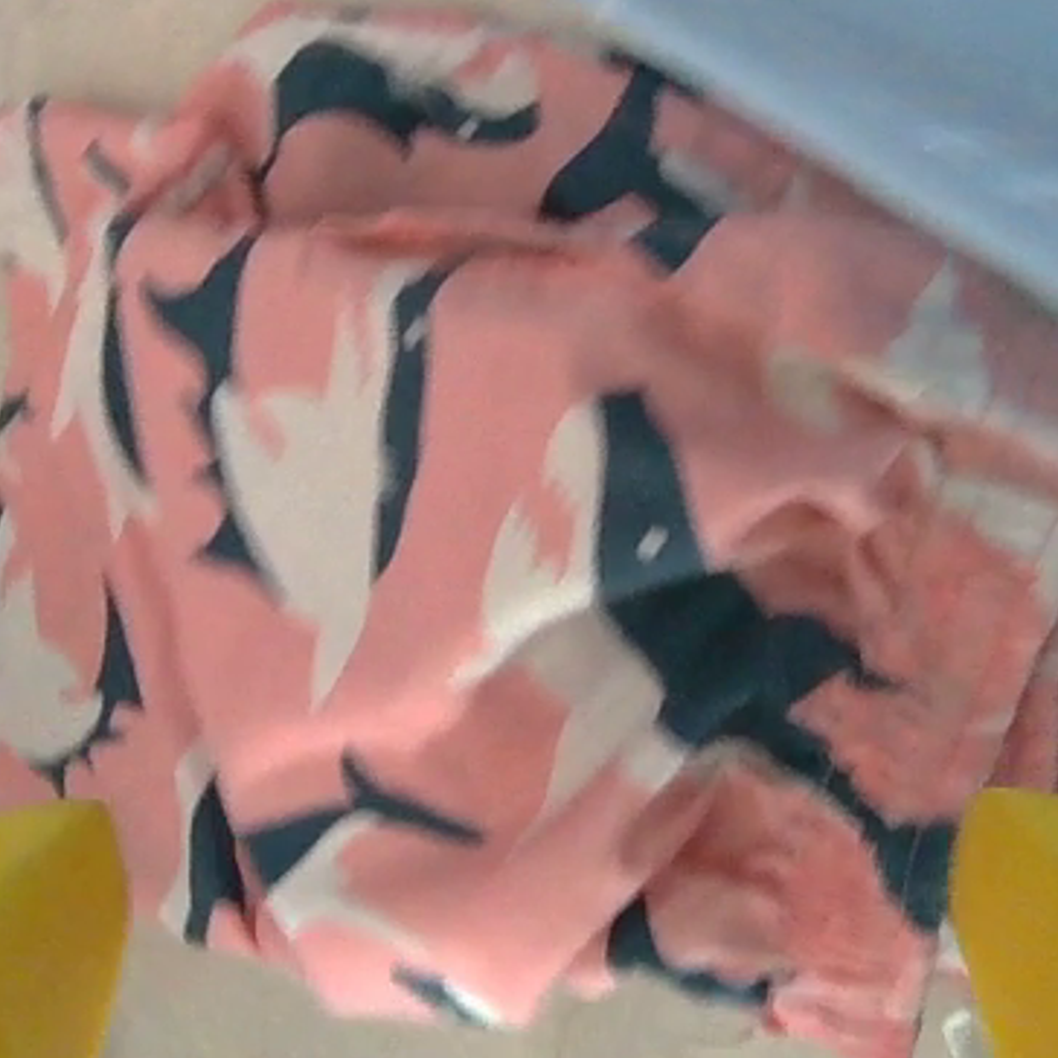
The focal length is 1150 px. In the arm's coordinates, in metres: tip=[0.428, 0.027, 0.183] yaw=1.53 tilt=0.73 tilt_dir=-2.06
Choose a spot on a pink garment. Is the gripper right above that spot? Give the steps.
Pink garment: pixel (533, 539)
Where the gripper would land: (1021, 524)
Gap right in the image ≈ -0.070 m
Gap up in the image ≈ -0.003 m
Image right, in the arm's axes = (cos(yaw), sin(yaw)) = (cos(1.53), sin(1.53)) = (0.041, 0.999)
Image up, in the arm's axes = (-sin(yaw), cos(yaw)) = (-0.999, 0.041)
Move = gap right * image right + gap up * image up = -0.070 * (0.041, 0.999) + (-0.003) * (-0.999, 0.041) = (0.000, -0.070) m
Goal = tip + move = (0.428, 0.027) + (0.000, -0.070) = (0.428, -0.043) m
Distance to move = sqrt(0.000^2 + (-0.070)^2) = 0.070 m
Lined up (within 0.02 m)? 0.070 >= 0.02, so no
